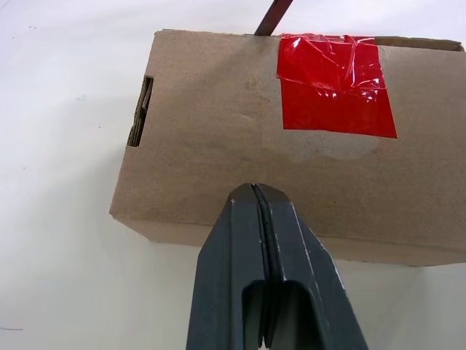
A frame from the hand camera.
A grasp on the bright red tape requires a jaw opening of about 4.2 cm.
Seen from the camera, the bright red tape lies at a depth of 11.3 cm.
